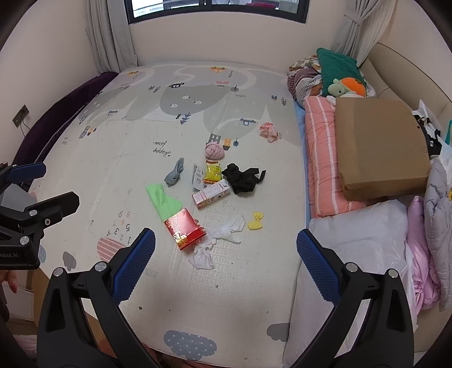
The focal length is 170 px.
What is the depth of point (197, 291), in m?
0.436
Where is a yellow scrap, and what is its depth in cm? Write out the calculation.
Position in the image: (256, 221)
Edges: (254, 229), (256, 211)
Size in pixels = sqrt((256 - 254)^2 + (229 - 211)^2) = 18 px
Physical size: about 6.0 cm
Distance = focal length * physical size / size in pixels = 170 * 6.0 / 18 = 56.7 cm
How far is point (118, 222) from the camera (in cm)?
53.0
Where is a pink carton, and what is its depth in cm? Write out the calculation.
Position in the image: (210, 194)
Edges: (194, 202), (229, 184)
Size in pixels = sqrt((229 - 194)^2 + (202 - 184)^2) = 39 px
Physical size: about 12.3 cm
Distance = focal length * physical size / size in pixels = 170 * 12.3 / 39 = 53.6 cm
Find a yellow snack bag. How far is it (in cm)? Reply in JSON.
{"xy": [212, 172], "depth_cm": 61.3}
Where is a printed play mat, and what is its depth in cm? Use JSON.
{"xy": [99, 169], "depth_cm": 63.9}
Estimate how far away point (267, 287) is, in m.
0.446
